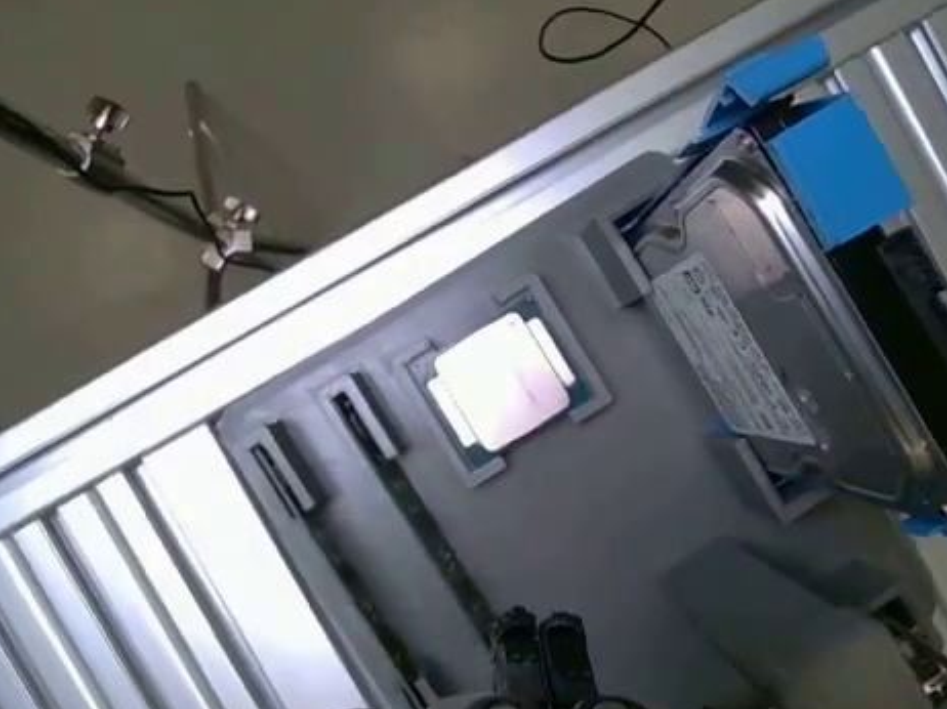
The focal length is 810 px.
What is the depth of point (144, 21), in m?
1.159
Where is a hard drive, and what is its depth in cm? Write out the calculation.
Location: (835, 359)
Edges: (712, 149), (930, 513)
Size in the image = √((930 − 712)² + (513 − 149)²) = 424 px
Physical size ≈ 9.7 cm
Distance = focal length × physical size ÷ size in the image = 810 × 9.7 ÷ 424 = 18.5 cm
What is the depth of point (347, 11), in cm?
115.9
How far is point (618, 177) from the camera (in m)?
0.314
